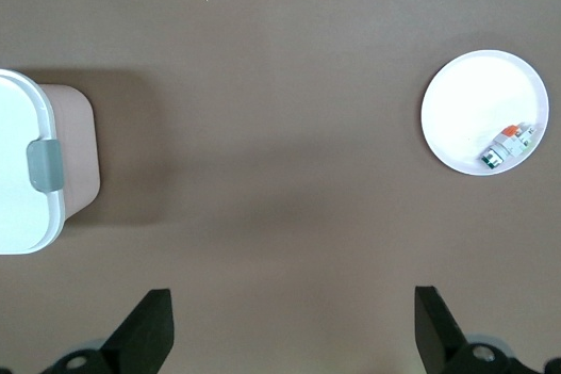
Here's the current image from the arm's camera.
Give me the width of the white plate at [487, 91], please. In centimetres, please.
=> My estimate is 18.5cm.
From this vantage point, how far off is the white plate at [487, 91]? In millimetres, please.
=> Estimated at 609mm.
